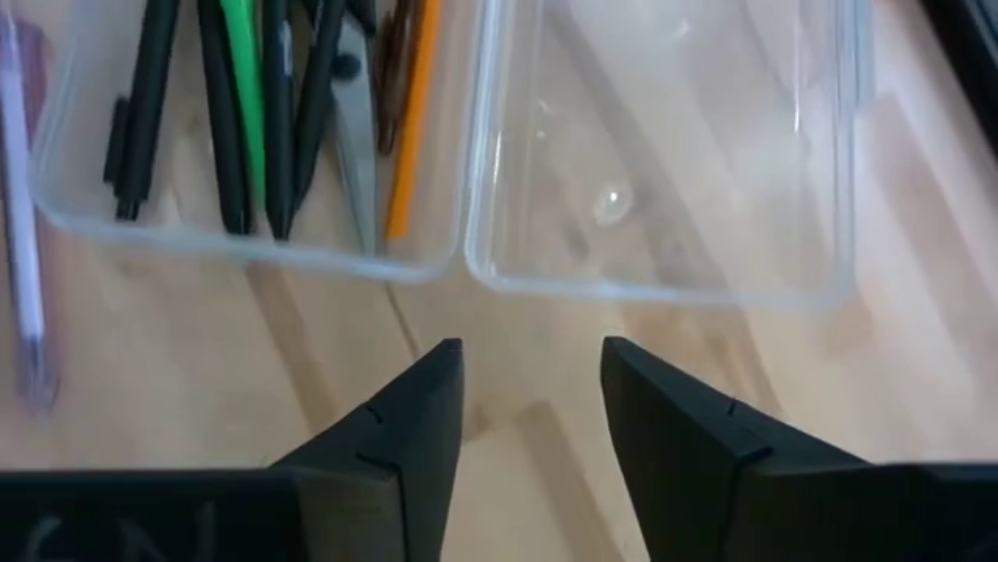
**Question:** Which horizontal direction in the image must a gripper holding the pale lilac pen at pixel column 25, row 278 go to deliver it to the orange pencil at pixel column 407, row 166, right or left?
[A] right
[B] left
**Answer:** A

**Question:** Should the photographer's focus distance for the lid at pixel column 660, row 177 be set nearer or farther compared with that for the pale lilac pen at pixel column 25, row 278?
[A] farther
[B] nearer
**Answer:** A

**Question:** Tallying items from right to left across the image, does the orange pencil at pixel column 407, row 166 get tallied before the pale lilac pen at pixel column 25, row 278?
[A] no
[B] yes
**Answer:** B

**Question:** When painting this scene from back to front, would the pale lilac pen at pixel column 25, row 278 be painted before the lid at pixel column 660, row 177?
[A] no
[B] yes
**Answer:** A

